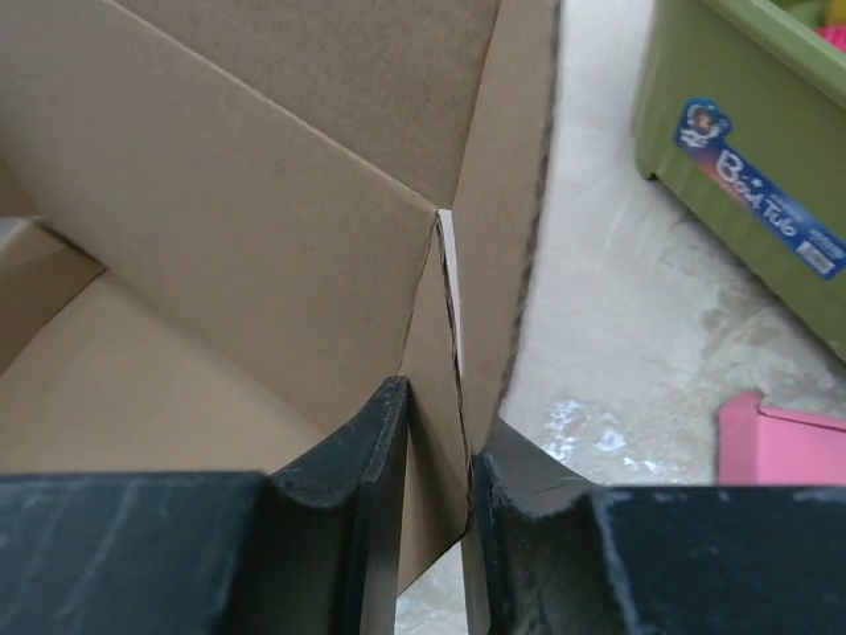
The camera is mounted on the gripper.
### If you were aiming the camera, would you swing it left or right to put the blue sticker at [760, 177] dead centre?
(a) right
(b) left
a

### Would the NumPy slice img[:, :img.shape[1] // 2] include the blue sticker at [760, 177]?
(a) no
(b) yes
a

